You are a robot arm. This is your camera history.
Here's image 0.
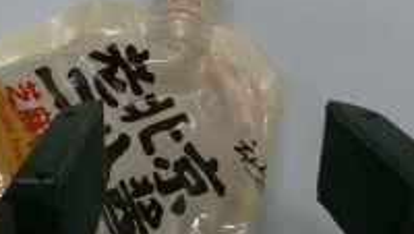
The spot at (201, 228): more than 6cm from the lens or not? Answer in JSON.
{"estimate": true}
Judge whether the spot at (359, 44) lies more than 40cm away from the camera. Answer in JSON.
{"estimate": false}
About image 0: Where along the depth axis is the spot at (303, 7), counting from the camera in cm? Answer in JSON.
{"estimate_cm": 17.0}
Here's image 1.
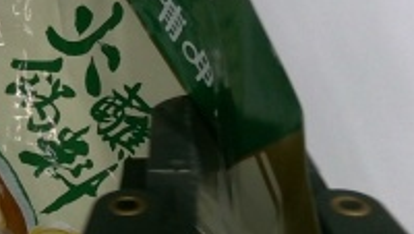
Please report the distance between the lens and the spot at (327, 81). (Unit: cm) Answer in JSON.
{"estimate_cm": 23.9}
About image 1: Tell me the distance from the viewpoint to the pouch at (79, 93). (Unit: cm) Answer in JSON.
{"estimate_cm": 10.0}
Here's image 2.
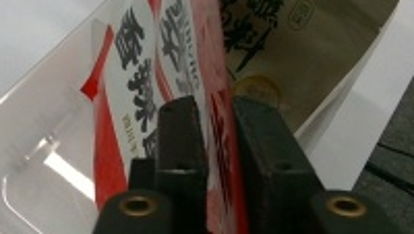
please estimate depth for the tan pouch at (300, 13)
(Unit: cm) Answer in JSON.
{"estimate_cm": 20.1}
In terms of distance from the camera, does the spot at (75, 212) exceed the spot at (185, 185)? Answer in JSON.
{"estimate": true}
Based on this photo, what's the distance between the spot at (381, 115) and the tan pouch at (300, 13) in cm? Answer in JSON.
{"estimate_cm": 15.5}
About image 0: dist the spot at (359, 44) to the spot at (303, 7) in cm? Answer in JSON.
{"estimate_cm": 2.4}
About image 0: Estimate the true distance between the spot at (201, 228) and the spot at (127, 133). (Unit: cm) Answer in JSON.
{"estimate_cm": 3.6}
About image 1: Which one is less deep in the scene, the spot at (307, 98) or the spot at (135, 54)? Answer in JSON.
{"estimate": "spot at (135, 54)"}
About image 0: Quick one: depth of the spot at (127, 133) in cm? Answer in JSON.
{"estimate_cm": 13.6}
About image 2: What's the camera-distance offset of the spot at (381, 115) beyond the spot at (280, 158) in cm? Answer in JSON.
{"estimate_cm": 24.5}
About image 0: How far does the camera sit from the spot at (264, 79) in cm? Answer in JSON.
{"estimate_cm": 15.3}
